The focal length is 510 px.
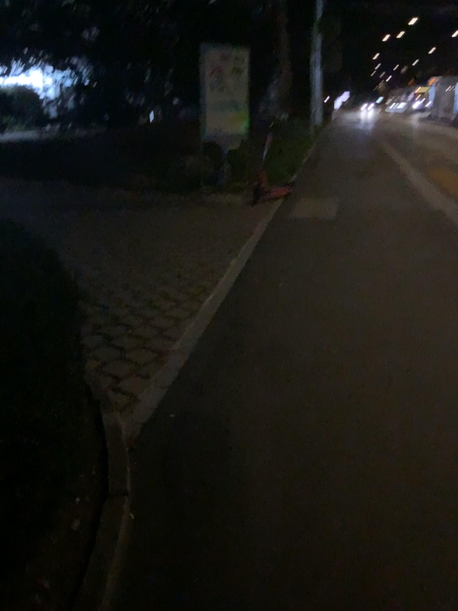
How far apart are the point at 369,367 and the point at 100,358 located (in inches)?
62.9

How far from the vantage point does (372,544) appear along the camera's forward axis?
5.80ft

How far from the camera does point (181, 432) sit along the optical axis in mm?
2396

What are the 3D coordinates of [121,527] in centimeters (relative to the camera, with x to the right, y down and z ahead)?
(-36, 77, 171)

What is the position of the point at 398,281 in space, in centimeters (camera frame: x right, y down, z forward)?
(148, -15, 442)

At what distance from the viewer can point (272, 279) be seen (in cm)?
453

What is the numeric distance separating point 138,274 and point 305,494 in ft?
9.87

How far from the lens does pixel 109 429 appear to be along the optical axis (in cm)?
229

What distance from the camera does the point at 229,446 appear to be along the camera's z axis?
7.49 ft

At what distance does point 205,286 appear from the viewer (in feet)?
14.3

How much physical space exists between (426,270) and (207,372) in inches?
107

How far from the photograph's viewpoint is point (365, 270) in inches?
187

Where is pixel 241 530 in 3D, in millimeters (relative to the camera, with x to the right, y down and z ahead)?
(47, 829, 1828)

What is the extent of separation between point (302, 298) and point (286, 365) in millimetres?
1160

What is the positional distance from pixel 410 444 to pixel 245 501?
84cm

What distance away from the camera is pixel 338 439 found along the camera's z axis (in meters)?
2.33

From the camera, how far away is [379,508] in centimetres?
193

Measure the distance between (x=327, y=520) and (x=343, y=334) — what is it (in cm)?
170
